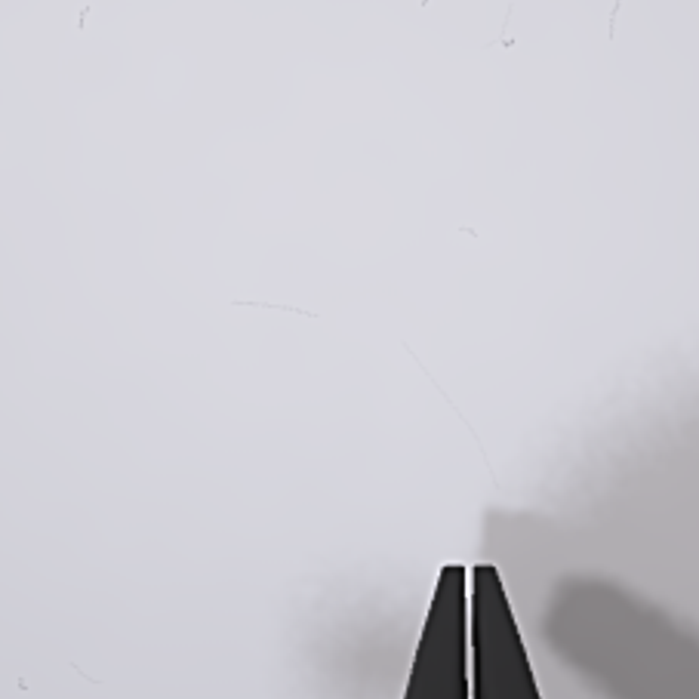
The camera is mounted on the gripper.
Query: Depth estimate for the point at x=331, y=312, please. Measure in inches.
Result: 6.2 in or so.
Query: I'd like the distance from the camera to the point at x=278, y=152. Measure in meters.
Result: I'd say 0.156 m.
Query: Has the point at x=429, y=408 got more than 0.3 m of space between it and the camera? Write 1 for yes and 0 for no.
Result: 0
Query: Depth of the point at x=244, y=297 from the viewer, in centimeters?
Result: I'd estimate 16.0 cm.
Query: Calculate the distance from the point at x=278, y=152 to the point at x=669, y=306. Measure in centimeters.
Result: Around 5.2 cm.
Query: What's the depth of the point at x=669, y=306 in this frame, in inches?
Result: Estimated at 5.8 in.
